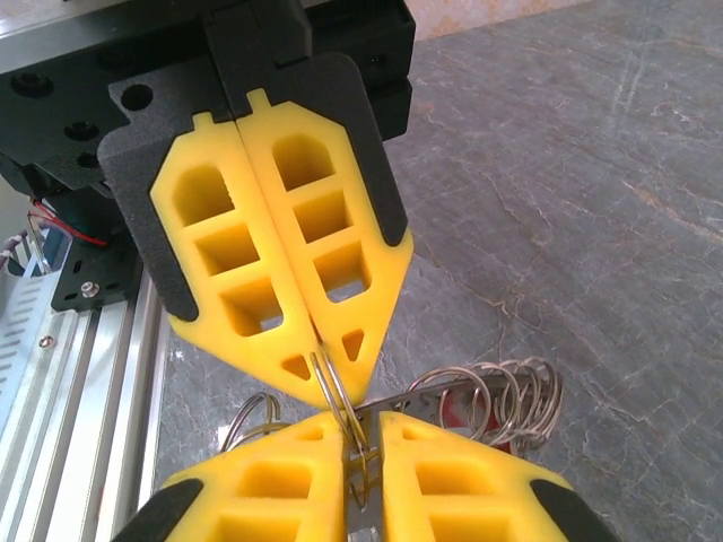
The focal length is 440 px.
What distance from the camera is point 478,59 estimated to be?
0.544 meters

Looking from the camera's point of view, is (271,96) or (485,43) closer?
(271,96)

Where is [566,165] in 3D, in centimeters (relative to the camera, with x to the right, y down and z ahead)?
(17.9, -9.1, 39.3)

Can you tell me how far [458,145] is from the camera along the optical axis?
17.11 inches

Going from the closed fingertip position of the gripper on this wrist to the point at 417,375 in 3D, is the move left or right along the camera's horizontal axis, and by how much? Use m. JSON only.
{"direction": "right", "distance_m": 0.032}

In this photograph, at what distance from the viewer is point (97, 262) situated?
0.383 metres

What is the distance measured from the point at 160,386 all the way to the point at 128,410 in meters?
0.025

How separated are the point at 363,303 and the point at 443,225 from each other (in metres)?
0.284

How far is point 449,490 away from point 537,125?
0.434 metres

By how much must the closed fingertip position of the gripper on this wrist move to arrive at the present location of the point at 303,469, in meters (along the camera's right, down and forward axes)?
(-0.010, -0.003, -0.022)

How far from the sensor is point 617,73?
48.0cm

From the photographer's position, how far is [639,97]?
445mm

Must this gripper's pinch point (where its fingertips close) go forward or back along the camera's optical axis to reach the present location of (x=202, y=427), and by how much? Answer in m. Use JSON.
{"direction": "forward", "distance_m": 0.186}

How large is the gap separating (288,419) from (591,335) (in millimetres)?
200

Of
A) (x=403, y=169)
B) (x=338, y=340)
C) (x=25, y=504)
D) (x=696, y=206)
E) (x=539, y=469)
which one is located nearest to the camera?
(x=539, y=469)

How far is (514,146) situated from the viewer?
1.383ft

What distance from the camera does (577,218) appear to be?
13.77 inches

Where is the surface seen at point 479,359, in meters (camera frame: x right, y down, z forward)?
(0.073, 0.059, 0.283)

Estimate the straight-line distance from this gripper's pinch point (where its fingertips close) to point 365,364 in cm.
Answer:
1.5

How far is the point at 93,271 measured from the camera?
37.7 cm

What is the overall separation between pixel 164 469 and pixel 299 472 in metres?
0.241

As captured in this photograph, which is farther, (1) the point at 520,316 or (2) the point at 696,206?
(2) the point at 696,206

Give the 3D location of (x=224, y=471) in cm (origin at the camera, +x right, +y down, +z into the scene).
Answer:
(-2.2, 3.1, 6.7)

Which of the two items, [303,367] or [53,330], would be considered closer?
[303,367]

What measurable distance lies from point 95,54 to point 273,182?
4.3 centimetres

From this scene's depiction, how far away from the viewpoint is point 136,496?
10.23 inches

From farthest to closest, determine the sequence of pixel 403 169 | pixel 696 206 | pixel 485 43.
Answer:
pixel 485 43, pixel 403 169, pixel 696 206
